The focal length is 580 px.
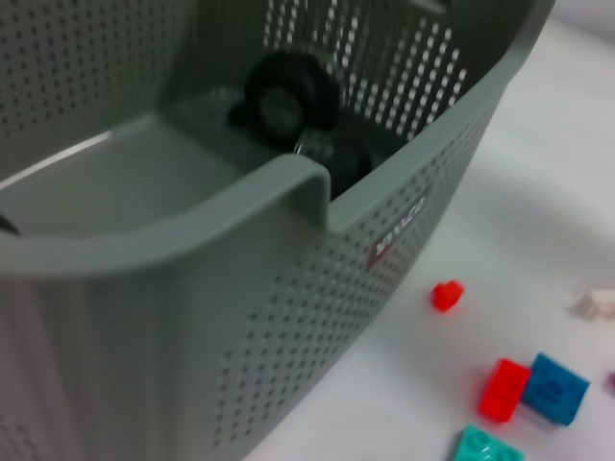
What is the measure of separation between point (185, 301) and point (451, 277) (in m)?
0.29

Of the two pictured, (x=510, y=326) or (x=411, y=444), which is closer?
(x=411, y=444)

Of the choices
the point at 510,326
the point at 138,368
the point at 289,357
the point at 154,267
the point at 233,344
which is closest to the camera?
the point at 154,267

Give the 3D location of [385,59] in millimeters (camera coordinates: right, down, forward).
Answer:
(62, -129, 431)

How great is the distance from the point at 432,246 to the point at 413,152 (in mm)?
211

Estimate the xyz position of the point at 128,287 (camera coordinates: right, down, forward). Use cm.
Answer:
(-3.7, 1.1, 12.4)

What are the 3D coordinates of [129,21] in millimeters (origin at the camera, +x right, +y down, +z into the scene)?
(-118, -146, 404)

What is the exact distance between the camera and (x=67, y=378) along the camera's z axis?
0.15 meters

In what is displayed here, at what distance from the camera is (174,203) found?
15.83 inches

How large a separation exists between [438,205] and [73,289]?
264 mm

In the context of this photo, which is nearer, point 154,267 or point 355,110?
point 154,267

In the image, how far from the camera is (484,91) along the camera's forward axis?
262mm

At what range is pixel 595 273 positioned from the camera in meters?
0.42

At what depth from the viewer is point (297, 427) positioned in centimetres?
30.0

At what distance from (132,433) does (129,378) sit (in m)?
0.03

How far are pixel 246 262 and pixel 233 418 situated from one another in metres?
0.10

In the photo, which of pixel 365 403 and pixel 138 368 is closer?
pixel 138 368

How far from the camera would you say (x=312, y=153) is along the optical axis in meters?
0.42

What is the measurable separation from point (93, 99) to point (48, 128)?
0.04 metres

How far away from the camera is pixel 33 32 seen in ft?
1.15

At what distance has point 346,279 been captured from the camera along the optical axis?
245 mm

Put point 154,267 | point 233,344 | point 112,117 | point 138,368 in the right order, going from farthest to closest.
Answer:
1. point 112,117
2. point 233,344
3. point 138,368
4. point 154,267

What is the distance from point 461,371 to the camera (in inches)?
13.49
